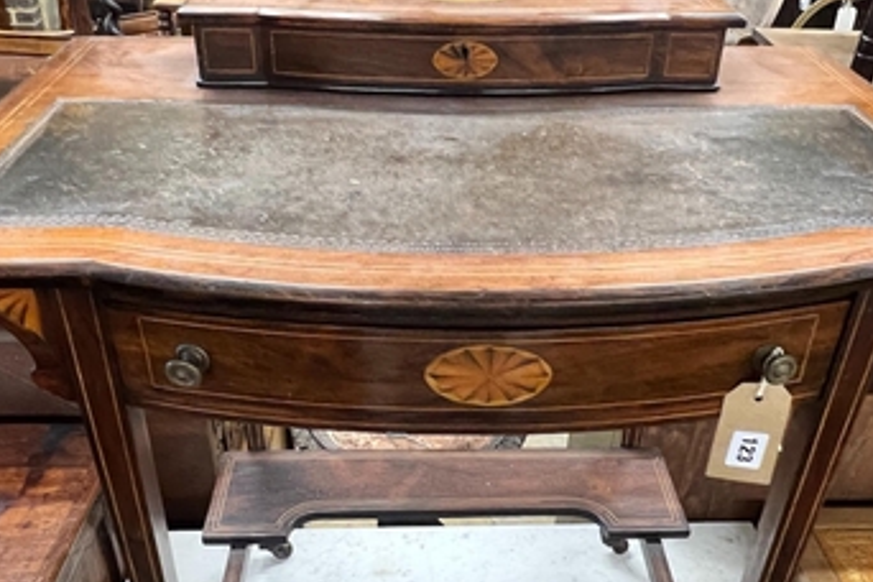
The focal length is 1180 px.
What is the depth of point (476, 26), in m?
1.082
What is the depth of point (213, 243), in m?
0.877
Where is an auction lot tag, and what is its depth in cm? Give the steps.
Location: (749, 432)
Edge pixels: (728, 481), (769, 386)
Apparent size = sqrt((769 - 728)^2 + (481 - 386)^2) = 103 px
Physical size ≈ 8.2 cm
Distance = focal length * physical size / apparent size = 1180 * 8.2 / 103 = 93.9 cm
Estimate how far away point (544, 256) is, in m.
0.874
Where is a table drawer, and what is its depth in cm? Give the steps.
Location: (458, 368)
Edge pixels: (121, 373), (830, 358)
Apparent size = sqrt((830 - 121)^2 + (373 - 358)^2) = 709 px
Physical size ≈ 54.9 cm
Distance = focal length * physical size / apparent size = 1180 * 54.9 / 709 = 91.4 cm
